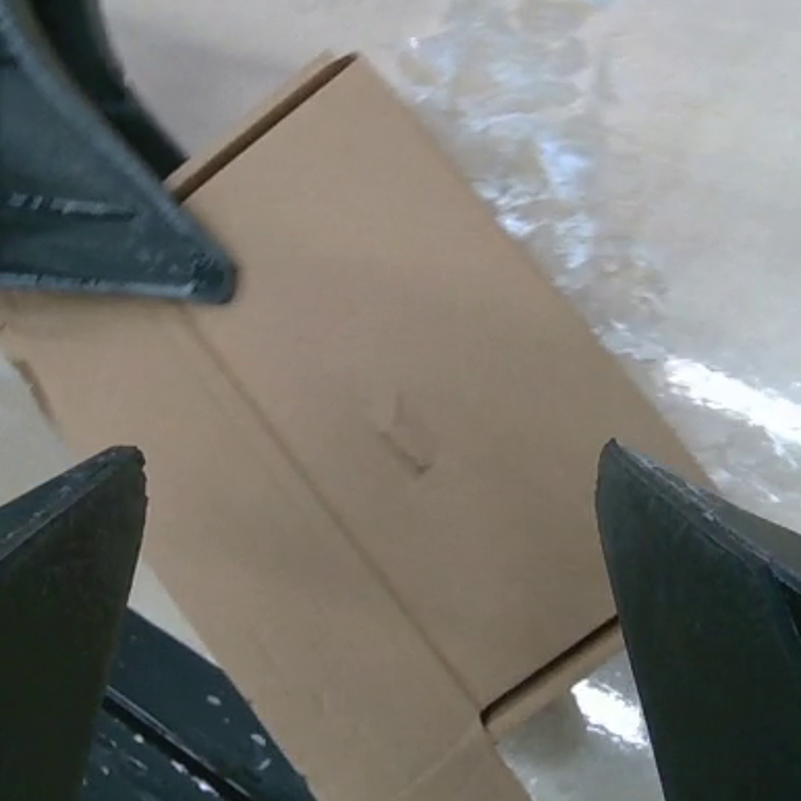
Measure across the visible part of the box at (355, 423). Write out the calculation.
Actual size ≈ 18.1 cm
Opposite edges: (178, 181), (554, 695)
Size in pixels = sqrt((554 - 178)^2 + (695 - 181)^2) = 637 px
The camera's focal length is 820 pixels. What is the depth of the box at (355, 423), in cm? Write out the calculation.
Depth = focal length * actual size / size in pixels = 820 * 18.1 / 637 = 23.3 cm
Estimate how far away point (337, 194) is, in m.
0.237
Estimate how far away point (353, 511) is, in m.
0.235
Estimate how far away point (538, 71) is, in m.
0.328
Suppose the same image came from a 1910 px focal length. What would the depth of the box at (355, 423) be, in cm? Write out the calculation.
Depth = focal length * actual size / size in pixels = 1910 * 18.1 / 637 = 54.3 cm
